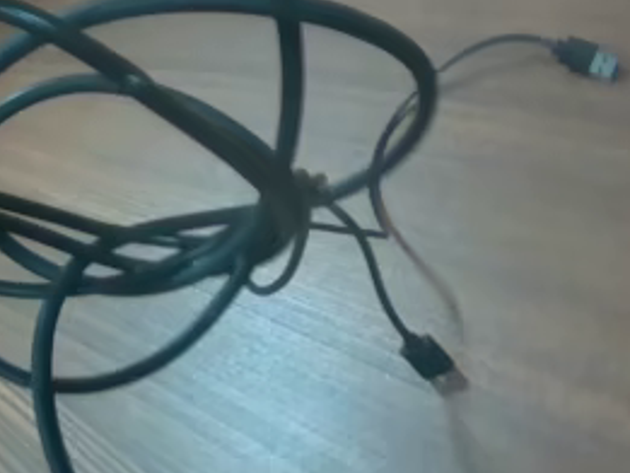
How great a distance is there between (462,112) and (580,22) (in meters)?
0.081

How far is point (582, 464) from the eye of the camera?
1.145ft

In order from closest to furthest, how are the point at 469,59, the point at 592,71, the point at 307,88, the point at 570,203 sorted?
the point at 570,203 < the point at 592,71 < the point at 469,59 < the point at 307,88

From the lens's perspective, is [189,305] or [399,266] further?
[189,305]

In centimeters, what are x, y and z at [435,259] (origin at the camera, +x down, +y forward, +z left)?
(1.3, 43.2, -6.2)

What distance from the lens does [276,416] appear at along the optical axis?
41.7 cm

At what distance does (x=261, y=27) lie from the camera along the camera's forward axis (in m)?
0.600

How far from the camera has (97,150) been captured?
1.987 feet

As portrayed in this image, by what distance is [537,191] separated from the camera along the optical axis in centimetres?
43.0

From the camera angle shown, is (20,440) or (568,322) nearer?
(568,322)

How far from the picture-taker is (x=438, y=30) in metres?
0.524

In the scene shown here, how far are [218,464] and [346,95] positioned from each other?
9.90 inches

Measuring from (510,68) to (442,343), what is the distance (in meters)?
0.177

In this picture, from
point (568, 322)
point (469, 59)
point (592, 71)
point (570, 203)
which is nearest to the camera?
point (568, 322)

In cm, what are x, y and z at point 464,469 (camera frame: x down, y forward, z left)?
(10.6, 36.5, -6.6)

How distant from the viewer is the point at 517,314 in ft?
1.302

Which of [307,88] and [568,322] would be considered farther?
[307,88]

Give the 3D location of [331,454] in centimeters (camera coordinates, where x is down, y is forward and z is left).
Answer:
(10.9, 39.3, -0.7)

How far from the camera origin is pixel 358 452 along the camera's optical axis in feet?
1.276

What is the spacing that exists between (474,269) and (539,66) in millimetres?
133

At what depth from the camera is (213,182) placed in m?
0.532

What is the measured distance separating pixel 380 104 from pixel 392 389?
0.633ft

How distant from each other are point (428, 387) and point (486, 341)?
36mm
